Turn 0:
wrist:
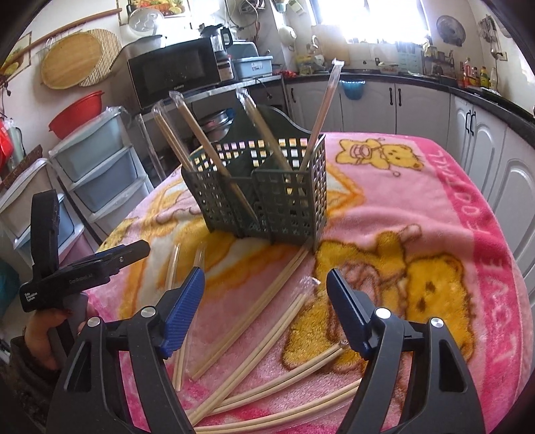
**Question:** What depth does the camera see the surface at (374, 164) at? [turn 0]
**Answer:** 37.5 centimeters

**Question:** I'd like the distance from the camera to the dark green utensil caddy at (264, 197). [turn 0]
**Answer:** 22.5 centimeters

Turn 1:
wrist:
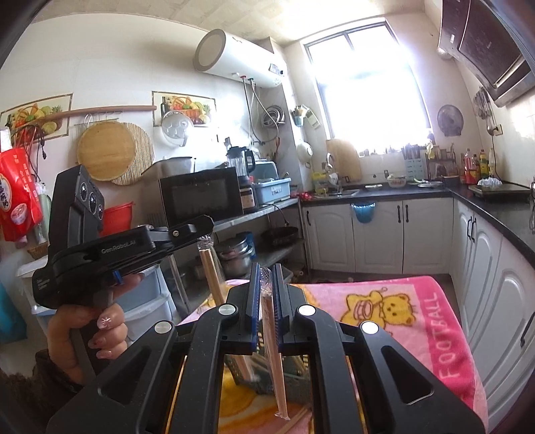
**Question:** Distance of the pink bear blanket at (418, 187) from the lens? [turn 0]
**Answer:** 28.6 centimeters

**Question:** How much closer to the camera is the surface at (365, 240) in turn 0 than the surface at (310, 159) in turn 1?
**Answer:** 185.0 centimeters

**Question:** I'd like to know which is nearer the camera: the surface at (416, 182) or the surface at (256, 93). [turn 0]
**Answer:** the surface at (416, 182)

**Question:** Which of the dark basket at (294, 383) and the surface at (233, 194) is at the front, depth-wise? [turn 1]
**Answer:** the dark basket at (294, 383)

